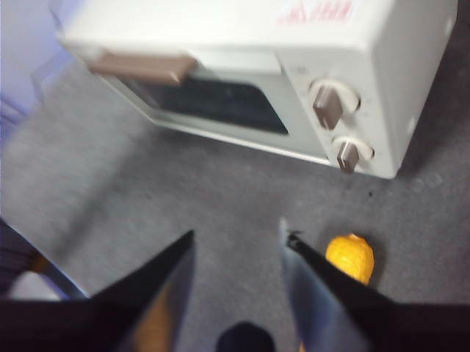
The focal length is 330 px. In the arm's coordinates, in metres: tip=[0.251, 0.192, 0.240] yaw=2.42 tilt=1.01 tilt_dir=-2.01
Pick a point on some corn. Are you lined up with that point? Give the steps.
Corn: pixel (352, 257)
Spot straight below the gripper: (336, 326)
Gap right in the image ≈ 0.027 m
Gap up in the image ≈ 0.051 m
Image right, in the arm's axes = (cos(yaw), sin(yaw)) = (cos(2.42), sin(2.42)) = (-0.751, 0.661)
Image up, in the arm's axes = (-sin(yaw), cos(yaw)) = (-0.661, -0.751)
Move = gap right × image right + gap up × image up = 0.027 × (-0.751, 0.661) + 0.051 × (-0.661, -0.751) = (-0.054, -0.020) m
Goal = tip + move = (0.251, 0.192) + (-0.054, -0.020) = (0.197, 0.172) m
Distance to move = √((-0.054)² + (-0.020)²) = 0.058 m
Lined up (within 0.02 m)? 0.058 ≥ 0.02, so no
